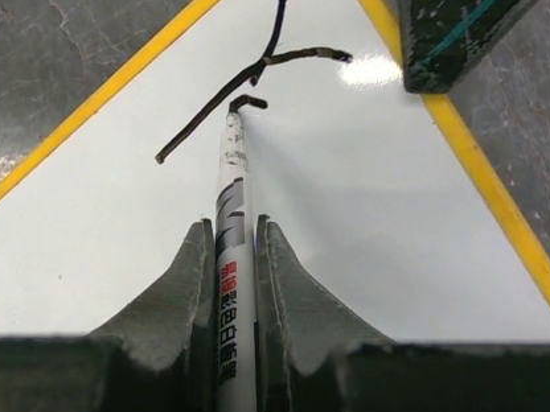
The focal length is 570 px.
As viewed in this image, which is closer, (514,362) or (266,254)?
(514,362)

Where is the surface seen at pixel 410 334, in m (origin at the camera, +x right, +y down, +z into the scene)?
(0.041, 0.039, 0.178)

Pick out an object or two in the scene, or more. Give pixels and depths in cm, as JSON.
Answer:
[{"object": "whiteboard", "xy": [349, 234], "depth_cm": 18.0}, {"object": "marker", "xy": [232, 188], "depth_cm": 14.7}]

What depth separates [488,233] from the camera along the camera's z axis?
16.3 centimetres

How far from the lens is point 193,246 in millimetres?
118

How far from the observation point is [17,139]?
1.112 ft

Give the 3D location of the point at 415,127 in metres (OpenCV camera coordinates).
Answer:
(0.040, -0.023, 0.165)

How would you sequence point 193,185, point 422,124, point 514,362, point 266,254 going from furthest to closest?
point 193,185, point 422,124, point 266,254, point 514,362

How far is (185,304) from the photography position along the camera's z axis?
9.0cm

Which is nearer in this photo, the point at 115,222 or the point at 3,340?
the point at 3,340

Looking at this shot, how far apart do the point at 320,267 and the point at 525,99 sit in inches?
10.79

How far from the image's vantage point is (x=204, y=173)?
200mm

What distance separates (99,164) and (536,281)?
156 millimetres

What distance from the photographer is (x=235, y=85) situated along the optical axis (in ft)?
0.613

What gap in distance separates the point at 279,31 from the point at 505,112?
262mm

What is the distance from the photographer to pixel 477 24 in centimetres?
14.1

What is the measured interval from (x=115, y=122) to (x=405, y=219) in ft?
0.368

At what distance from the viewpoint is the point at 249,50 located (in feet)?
0.598
